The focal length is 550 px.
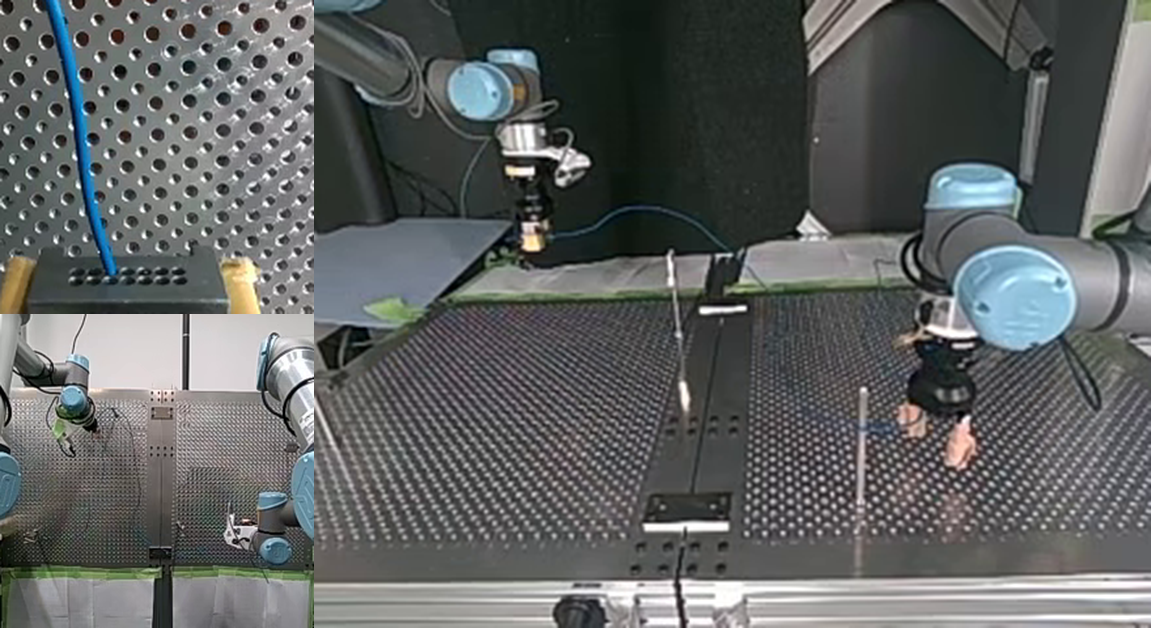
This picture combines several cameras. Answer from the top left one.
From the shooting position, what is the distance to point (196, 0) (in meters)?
0.31

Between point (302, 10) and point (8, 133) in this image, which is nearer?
point (302, 10)

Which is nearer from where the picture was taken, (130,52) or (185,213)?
(130,52)

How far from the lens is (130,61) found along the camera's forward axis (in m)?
0.33

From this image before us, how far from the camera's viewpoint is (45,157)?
349 mm

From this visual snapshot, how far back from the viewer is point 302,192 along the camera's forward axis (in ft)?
1.19

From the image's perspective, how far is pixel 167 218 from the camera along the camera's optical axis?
1.209ft

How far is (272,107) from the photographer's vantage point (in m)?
0.34

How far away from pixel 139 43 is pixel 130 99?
0.03m

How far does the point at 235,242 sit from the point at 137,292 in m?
0.28

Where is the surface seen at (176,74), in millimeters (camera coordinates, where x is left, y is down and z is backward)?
(-11, -48, -330)

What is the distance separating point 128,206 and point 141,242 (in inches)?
1.13

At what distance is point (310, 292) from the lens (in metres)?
0.39

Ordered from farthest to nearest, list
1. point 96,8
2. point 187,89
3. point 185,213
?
point 185,213
point 187,89
point 96,8

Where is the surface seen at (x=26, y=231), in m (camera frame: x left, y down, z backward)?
(0.087, 0.050, -0.366)

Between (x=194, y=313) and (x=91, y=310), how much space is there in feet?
0.07

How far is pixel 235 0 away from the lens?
1.031 ft

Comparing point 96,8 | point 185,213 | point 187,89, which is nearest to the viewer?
point 96,8

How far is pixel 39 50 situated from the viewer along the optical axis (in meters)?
0.32

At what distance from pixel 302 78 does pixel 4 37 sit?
172 millimetres

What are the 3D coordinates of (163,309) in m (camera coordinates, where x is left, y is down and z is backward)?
(-0.001, 0.030, -0.107)

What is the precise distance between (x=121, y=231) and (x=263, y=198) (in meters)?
0.10
